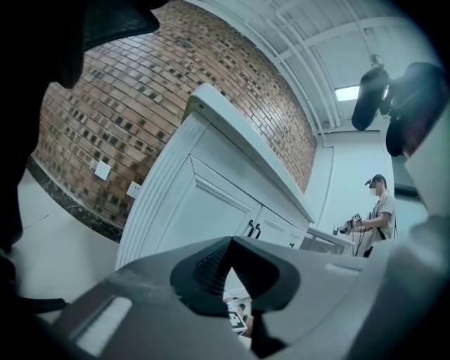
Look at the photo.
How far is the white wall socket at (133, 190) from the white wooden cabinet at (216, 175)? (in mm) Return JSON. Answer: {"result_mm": 580}
